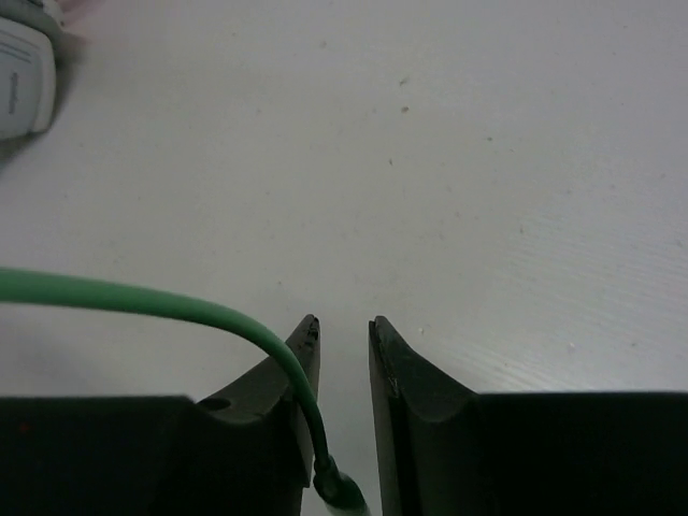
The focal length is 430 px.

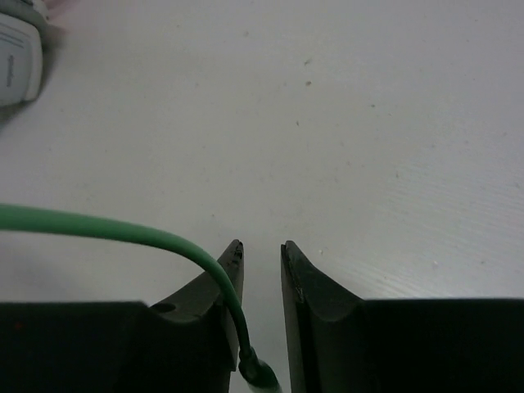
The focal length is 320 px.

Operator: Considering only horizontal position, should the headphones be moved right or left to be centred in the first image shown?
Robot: Right.
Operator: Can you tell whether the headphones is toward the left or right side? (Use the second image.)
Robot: Left.
